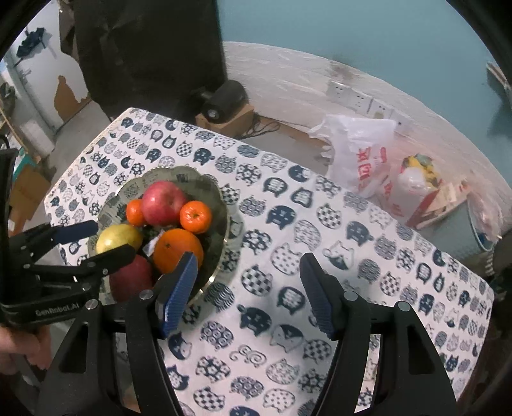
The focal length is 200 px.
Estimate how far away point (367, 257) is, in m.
0.245
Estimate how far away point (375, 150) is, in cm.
53.9
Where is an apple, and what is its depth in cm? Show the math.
Pixel: (164, 200)
Edges: (164, 180), (164, 226)
Apparent span = 226 − 180 = 46 px
True span ≈ 6.4 cm
Depth = focal length × true span / apparent span = 200 × 6.4 / 46 = 27.8 cm
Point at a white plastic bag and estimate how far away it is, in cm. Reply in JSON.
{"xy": [360, 142], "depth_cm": 53.8}
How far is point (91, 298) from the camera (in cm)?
8.0
